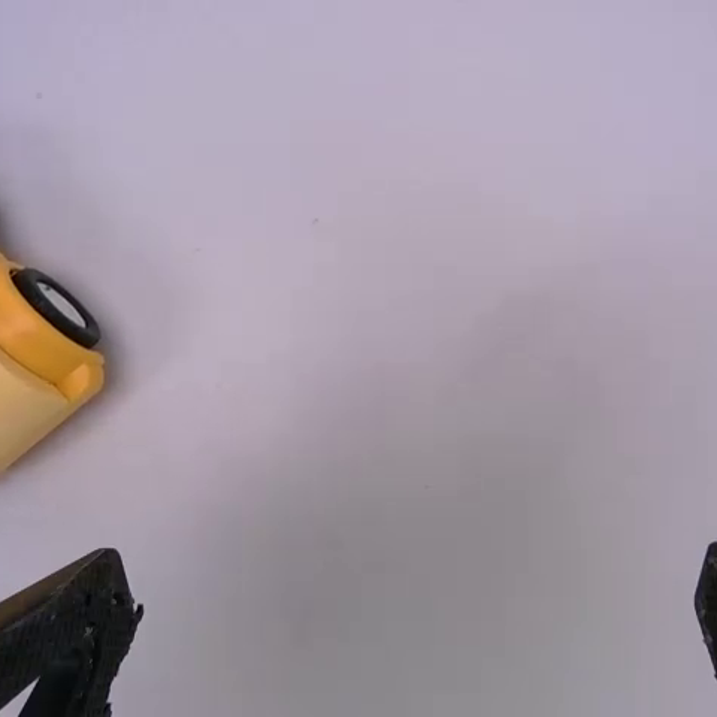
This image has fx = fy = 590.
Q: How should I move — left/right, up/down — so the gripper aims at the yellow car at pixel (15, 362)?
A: 97 mm left; 12 mm up
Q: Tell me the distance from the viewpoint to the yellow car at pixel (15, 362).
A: 141 mm
